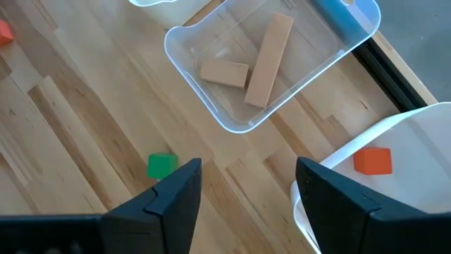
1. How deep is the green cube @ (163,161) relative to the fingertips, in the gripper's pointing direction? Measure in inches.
6.5in
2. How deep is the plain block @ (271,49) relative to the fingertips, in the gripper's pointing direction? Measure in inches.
8.5in
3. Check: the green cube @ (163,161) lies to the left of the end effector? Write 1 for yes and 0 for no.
1
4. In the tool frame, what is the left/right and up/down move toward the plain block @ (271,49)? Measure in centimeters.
right by 4.4cm, then up by 4.7cm
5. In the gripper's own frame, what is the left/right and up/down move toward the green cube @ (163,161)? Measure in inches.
left by 3.7in, then down by 3.5in
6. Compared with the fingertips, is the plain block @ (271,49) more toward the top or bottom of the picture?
top
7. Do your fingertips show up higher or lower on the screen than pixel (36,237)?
higher
